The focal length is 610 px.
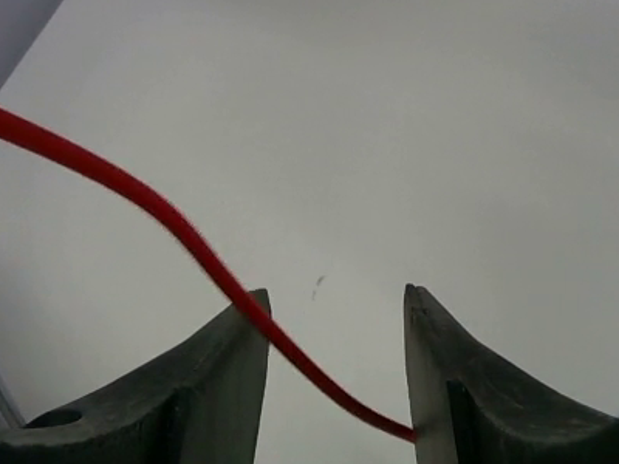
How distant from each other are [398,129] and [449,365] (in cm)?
24.9

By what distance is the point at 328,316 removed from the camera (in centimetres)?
31.3

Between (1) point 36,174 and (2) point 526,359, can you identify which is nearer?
(2) point 526,359

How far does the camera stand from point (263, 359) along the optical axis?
0.141 metres

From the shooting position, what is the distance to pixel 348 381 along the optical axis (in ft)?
0.967

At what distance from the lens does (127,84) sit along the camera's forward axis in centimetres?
48.2

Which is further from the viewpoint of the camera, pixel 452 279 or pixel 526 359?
pixel 452 279

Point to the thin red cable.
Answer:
(92,164)

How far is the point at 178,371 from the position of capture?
0.095 metres

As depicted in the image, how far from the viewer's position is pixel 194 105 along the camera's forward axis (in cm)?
42.9

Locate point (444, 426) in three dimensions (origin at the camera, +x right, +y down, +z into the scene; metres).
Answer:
(0.018, 0.025, 0.079)

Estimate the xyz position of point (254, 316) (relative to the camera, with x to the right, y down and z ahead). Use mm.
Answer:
(-11, 17, 128)

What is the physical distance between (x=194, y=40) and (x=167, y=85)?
3.9 cm

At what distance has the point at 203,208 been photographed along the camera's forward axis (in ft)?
1.281

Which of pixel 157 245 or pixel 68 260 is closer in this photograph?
pixel 157 245

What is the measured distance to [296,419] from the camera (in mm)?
304

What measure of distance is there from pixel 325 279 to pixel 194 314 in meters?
0.090

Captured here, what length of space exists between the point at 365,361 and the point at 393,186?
91 millimetres
